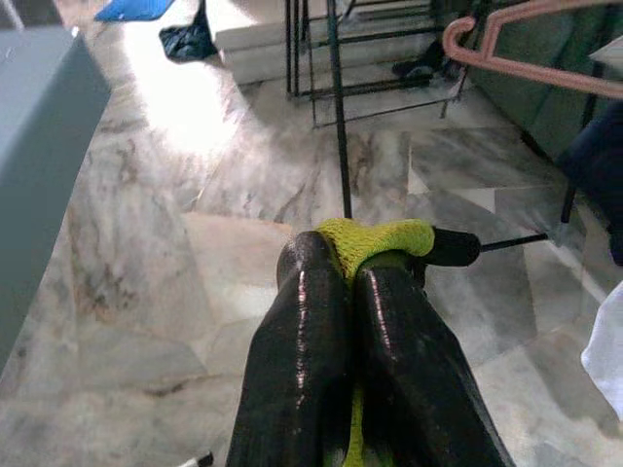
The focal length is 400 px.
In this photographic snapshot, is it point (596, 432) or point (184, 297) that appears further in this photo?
point (184, 297)

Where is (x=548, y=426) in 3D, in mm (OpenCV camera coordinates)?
(423, 352, 704)

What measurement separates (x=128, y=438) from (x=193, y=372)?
6.07 inches

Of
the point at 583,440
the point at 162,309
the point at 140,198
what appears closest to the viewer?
the point at 583,440

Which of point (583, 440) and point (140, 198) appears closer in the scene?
point (583, 440)

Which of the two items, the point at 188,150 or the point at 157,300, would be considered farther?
the point at 188,150

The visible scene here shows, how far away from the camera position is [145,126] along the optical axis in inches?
51.08

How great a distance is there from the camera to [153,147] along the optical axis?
122.7 cm

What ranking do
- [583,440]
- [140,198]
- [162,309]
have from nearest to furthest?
[583,440], [162,309], [140,198]

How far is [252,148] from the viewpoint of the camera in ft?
3.974

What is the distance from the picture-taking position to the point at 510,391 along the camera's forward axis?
2.438 feet

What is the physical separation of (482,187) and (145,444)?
38.74 inches

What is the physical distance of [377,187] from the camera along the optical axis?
3.564 feet

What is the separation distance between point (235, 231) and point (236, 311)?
22.9cm

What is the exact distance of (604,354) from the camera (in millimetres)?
749

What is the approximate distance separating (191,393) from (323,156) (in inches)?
28.72

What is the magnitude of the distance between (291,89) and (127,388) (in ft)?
3.169

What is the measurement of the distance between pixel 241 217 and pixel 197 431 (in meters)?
0.514

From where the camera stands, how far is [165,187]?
1116 millimetres

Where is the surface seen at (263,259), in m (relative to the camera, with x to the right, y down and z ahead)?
(-0.121, 0.067, 0.950)

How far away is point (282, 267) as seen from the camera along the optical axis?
8.1 cm

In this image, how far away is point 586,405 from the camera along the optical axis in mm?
725

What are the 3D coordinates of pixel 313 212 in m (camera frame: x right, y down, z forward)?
(0.000, -0.049, 1.037)
